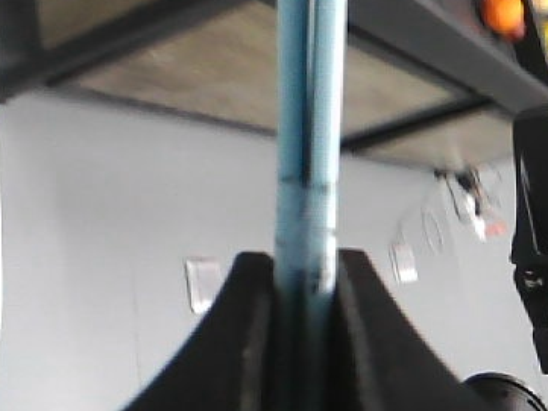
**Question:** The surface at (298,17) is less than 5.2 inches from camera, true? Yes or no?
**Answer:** yes

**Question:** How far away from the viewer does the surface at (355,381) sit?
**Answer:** 3.2 inches

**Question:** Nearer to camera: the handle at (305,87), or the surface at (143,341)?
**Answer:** the handle at (305,87)

